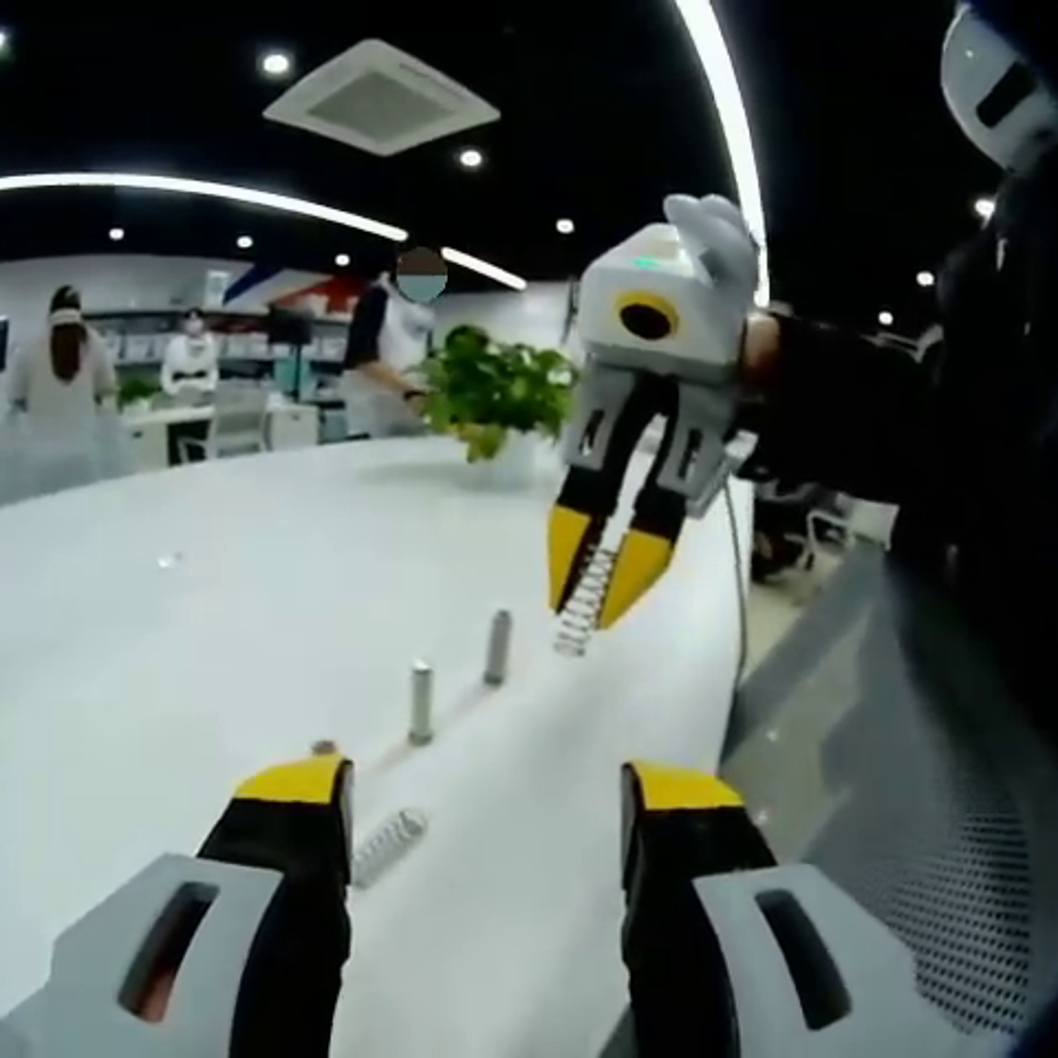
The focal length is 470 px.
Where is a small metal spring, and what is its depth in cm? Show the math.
Pixel: (578, 618)
Edges: (566, 655), (601, 550)
Size in the image = √((601 − 566)² + (655 − 550)²) = 111 px
Physical size ≈ 5.4 cm
Depth = focal length × physical size / size in the image = 470 × 5.4 / 111 = 22.9 cm
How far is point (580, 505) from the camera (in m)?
0.217
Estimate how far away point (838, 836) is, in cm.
14.5
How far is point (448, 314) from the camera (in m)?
5.145
